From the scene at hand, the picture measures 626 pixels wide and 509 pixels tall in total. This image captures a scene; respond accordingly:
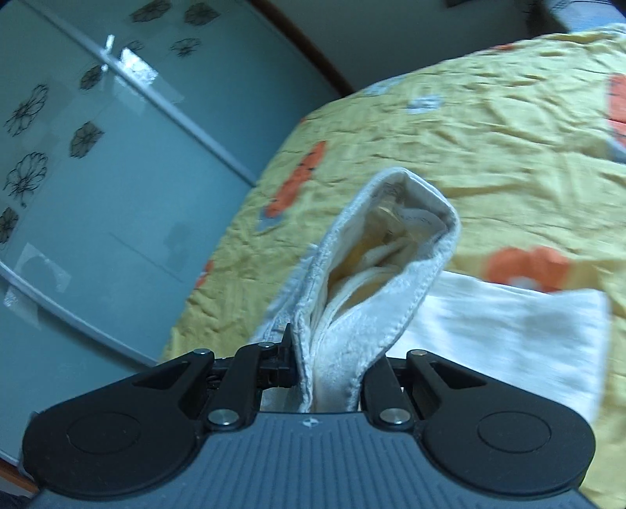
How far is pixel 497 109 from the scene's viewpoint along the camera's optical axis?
289mm

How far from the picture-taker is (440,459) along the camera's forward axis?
0.041m

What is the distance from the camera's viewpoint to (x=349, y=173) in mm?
437

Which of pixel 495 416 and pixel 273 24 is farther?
pixel 273 24

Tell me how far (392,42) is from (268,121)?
0.708 m

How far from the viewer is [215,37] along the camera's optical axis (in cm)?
93.7

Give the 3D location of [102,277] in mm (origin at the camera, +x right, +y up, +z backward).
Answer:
(-632, -53, -727)

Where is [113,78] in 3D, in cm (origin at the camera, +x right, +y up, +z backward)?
(-66.7, 61.6, -67.8)

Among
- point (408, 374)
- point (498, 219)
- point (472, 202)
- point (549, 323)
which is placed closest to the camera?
point (408, 374)

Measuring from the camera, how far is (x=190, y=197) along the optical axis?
917 millimetres

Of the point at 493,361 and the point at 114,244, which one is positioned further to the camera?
the point at 114,244

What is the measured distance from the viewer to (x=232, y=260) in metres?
0.523

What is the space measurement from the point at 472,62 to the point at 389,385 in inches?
23.01

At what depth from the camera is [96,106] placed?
659mm

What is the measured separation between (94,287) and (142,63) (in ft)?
2.629

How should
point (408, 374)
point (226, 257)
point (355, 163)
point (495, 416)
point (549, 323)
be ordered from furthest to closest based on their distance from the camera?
point (226, 257) → point (355, 163) → point (549, 323) → point (408, 374) → point (495, 416)

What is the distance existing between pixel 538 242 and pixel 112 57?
4.029 feet

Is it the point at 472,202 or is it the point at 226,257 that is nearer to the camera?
the point at 472,202

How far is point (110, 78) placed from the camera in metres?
0.671

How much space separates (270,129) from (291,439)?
1.248m

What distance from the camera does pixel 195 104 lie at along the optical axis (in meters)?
0.912

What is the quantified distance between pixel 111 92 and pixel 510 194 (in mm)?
1087

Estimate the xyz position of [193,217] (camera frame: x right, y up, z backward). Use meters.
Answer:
(-0.392, 0.144, -0.930)
